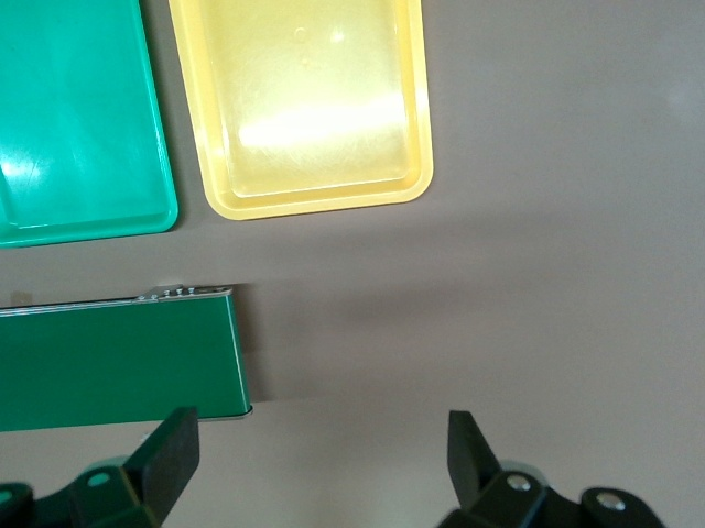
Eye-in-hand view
the glossy yellow plastic tray at pixel (306, 92) lateral side relative to the gripper	left
the glossy yellow plastic tray at pixel (306, 92) forward offset from the gripper tips along the gripper's axis (centimeters)	36
